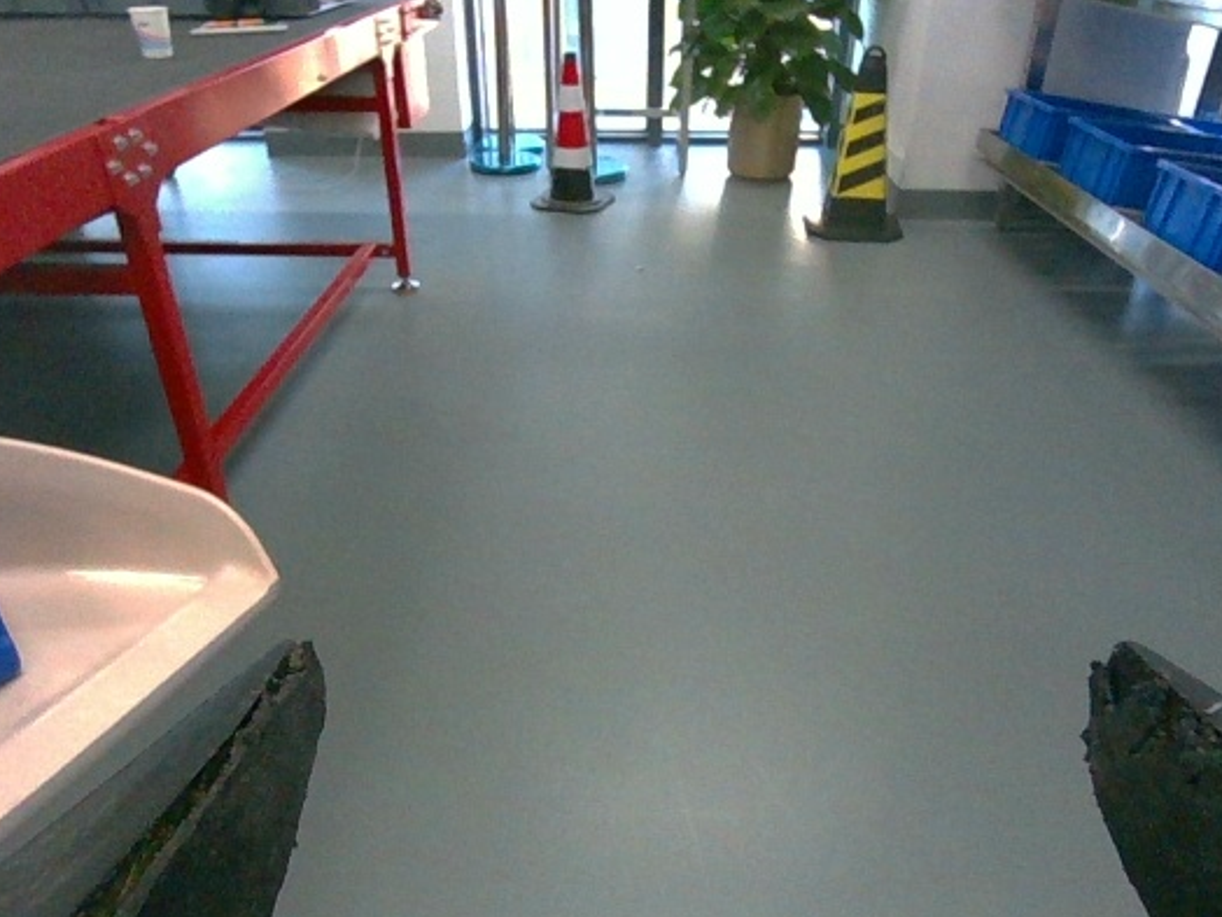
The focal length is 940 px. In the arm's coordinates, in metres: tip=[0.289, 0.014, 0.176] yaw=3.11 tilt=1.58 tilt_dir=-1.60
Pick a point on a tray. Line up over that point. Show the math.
Tray: at (108, 586)
Going straight down, the gripper lands: below the picture
Offset right in the picture ≈ -0.177 m
Offset up in the picture ≈ 0.163 m
Picture right, in the arm's axes = (cos(yaw), sin(yaw)) = (cos(3.11), sin(3.11)) = (-1.000, 0.032)
Picture up, in the arm's axes = (-sin(yaw), cos(yaw)) = (-0.032, -1.000)
Move = offset right · picture right + offset up · picture up = -0.177 · (-1.000, 0.032) + 0.163 · (-0.032, -1.000) = (0.172, -0.169) m
Goal = tip + move = (0.289, 0.014) + (0.172, -0.169) = (0.461, -0.155) m
Distance to move = √(0.172² + (-0.169)²) = 0.241 m
Lined up to begin with (within 0.02 m)? 0.241 ≥ 0.02, so no
